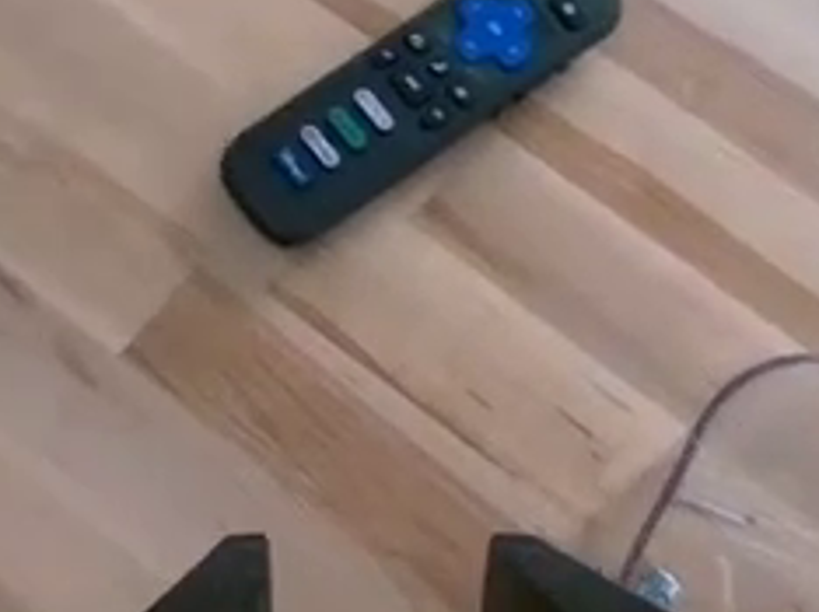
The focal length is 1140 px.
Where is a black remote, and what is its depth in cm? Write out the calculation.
Pixel: (393, 106)
Endpoints: (389, 41), (456, 139)
Size in the image = √((456 - 389)² + (139 - 41)²) = 119 px
True size ≈ 3.8 cm
Distance from the camera = focal length · true size / size in the image = 1140 · 3.8 / 119 = 36.4 cm
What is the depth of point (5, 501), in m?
0.34
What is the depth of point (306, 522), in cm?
34.4
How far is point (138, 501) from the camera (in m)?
0.34
